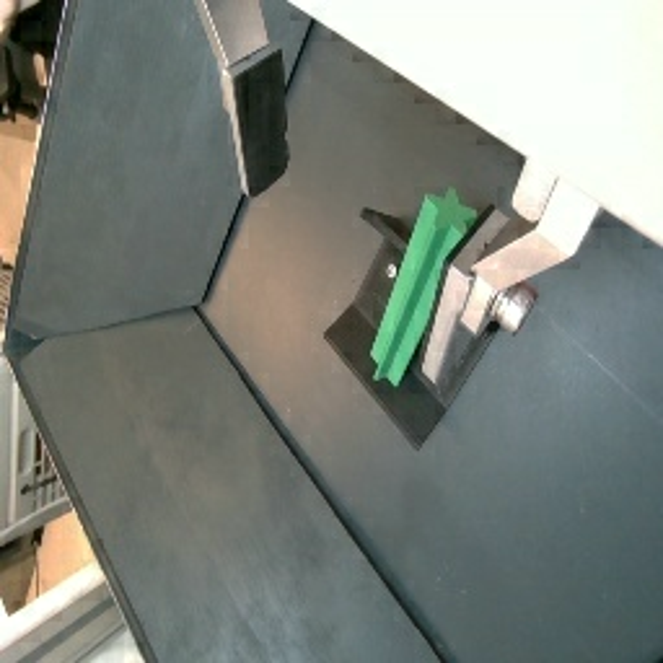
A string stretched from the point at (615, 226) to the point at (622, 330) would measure 5.8 cm.
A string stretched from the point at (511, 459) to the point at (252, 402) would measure 28.1 cm.
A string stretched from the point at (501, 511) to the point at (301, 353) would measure 22.9 cm.
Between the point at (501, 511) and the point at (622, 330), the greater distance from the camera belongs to the point at (501, 511).
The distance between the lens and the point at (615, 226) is 29.8 cm.
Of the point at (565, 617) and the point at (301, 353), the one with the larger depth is the point at (301, 353).
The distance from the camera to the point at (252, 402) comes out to 48.1 cm.
